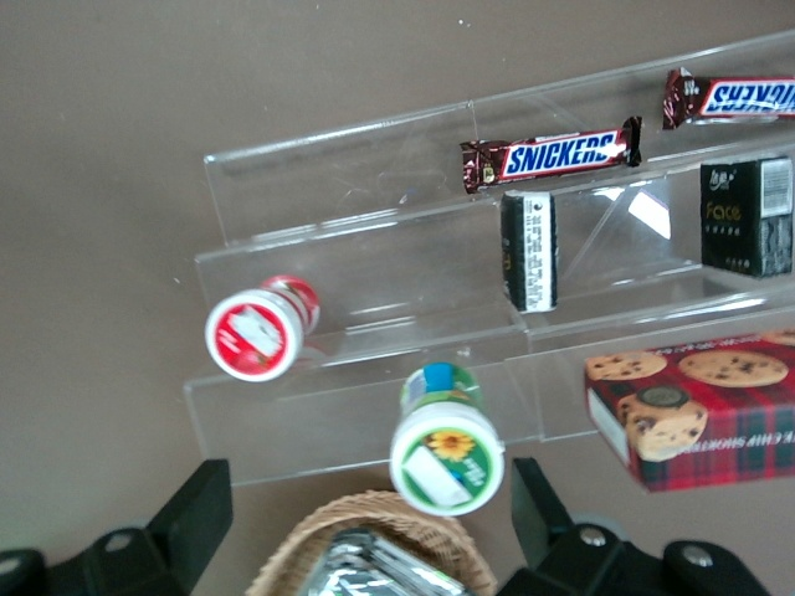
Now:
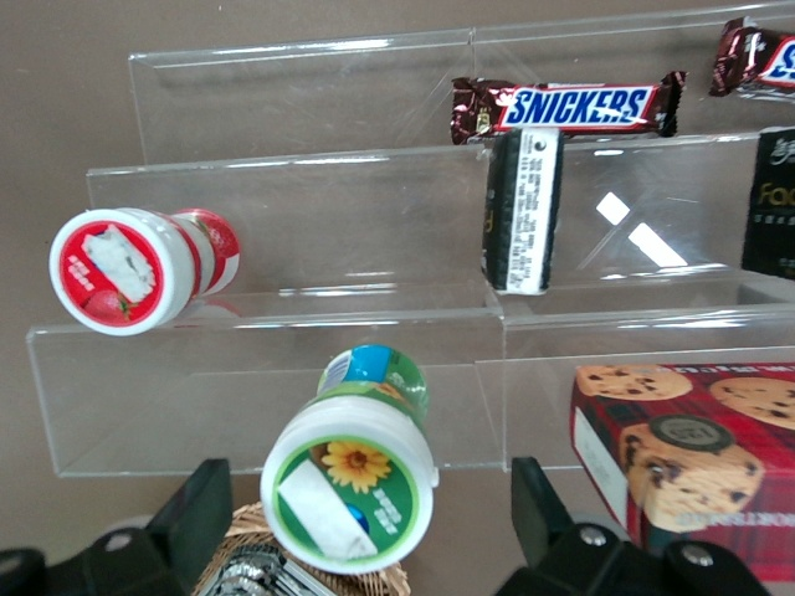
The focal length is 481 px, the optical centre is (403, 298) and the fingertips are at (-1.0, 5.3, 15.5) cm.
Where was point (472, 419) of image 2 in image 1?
[514, 407]
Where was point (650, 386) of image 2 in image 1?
[637, 368]
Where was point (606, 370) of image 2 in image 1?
[606, 359]
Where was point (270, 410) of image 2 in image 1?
[365, 418]
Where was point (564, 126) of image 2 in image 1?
[552, 169]
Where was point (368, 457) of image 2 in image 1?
[458, 439]
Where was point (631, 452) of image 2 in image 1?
[625, 414]
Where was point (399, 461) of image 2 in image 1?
[477, 439]
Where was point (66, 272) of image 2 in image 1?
[219, 343]
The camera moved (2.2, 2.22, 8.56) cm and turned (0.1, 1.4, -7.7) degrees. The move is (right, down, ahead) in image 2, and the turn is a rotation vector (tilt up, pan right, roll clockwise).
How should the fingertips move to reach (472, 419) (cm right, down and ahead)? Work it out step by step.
Same point in image 1: (514, 407)
Lens distortion: small
Corrected for the turn = (514, 407) rotated by (-0.1, -1.4, 7.7) degrees = (486, 420)
Disparity in x = 486 - 472 = 14 px
Pixels from centre = 486 - 403 = 83 px
Depth = (focal length * move right - pixels from centre * move ahead) / disparity = (481 * 2.2 - 83 * 8.56) / 14 = (1058.2 - 710.48) / 14 = 347.72 / 14 = 24.8 cm
Right of the camera = (x - centre x) * depth / focal length = (472 - 403) * 24.8 / 481 = 3.6 cm
Down from the camera = (y - centre y) * depth / focal length = (419 - 298) * 24.8 / 481 = 6.2 cm
From the fingertips = (right, down, depth) - fingertips = (3.6, 6.2, 24.8) - (-1.0, 5.3, 15.5) = (4.6, 0.9, 9.3) cm
Between the fingers? no
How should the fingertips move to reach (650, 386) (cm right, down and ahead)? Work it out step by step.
Same point in image 1: (637, 368)
Lens distortion: small
Corrected for the turn = (637, 368) rotated by (-0.1, -1.4, 7.7) degrees = (611, 398)
Disparity in x = 611 - 650 = -39 px
Pixels from centre = 611 - 403 = 208 px
Depth = (focal length * move right - pixels from centre * move ahead) / disparity = (481 * 2.2 - 208 * 8.56) / (-39) = (1058.2 - 1780.48) / (-39) = -722.28 / (-39) = 18.5 cm
Right of the camera = (x - centre x) * depth / focal length = (650 - 403) * 18.5 / 481 = 9.5 cm
Down from the camera = (y - centre y) * depth / focal length = (386 - 298) * 18.5 / 481 = 3.4 cm
From the fingertips = (right, down, depth) - fingertips = (9.5, 3.4, 18.5) - (-1.0, 5.3, 15.5) = (10.5, -1.9, 3.0) cm
Between the fingers? no
